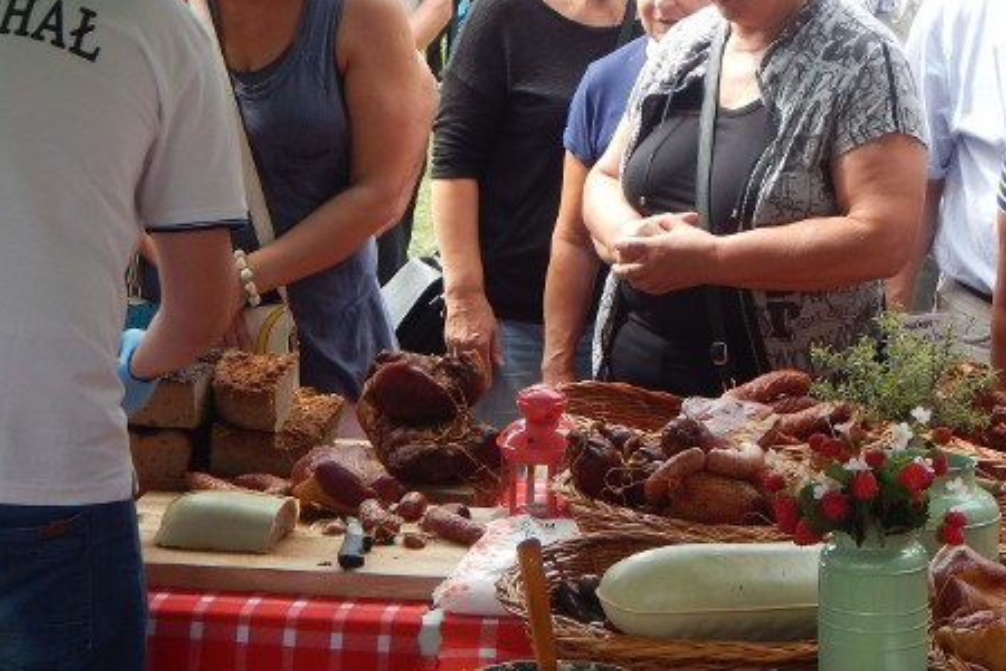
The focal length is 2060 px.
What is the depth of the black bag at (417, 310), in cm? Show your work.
Opposite edges: (415, 256), (421, 354)
Actual span ≈ 21.0 cm
Span in pixels = √((421 − 415)² + (354 − 256)²) = 98 px
Distance = focal length × actual span / span in pixels = 2060 × 21.0 / 98 = 441.4 cm
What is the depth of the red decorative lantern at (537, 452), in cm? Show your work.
Opposite edges: (542, 384), (534, 518)
Actual span ≈ 18.7 cm
Span in pixels = √((542 − 534)² + (518 − 384)²) = 134 px
Distance = focal length × actual span / span in pixels = 2060 × 18.7 / 134 = 287.5 cm
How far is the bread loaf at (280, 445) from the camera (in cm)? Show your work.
Opposite edges: (208, 463), (350, 409)
Actual span ≈ 23.5 cm
Span in pixels = √((350 − 208)² + (463 − 409)²) = 152 px
Distance = focal length × actual span / span in pixels = 2060 × 23.5 / 152 = 318.5 cm
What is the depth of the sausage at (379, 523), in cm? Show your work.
Opposite edges: (359, 505), (398, 536)
Actual span ≈ 7.0 cm
Span in pixels = √((398 − 359)² + (536 − 505)²) = 50 px
Distance = focal length × actual span / span in pixels = 2060 × 7.0 / 50 = 288.4 cm
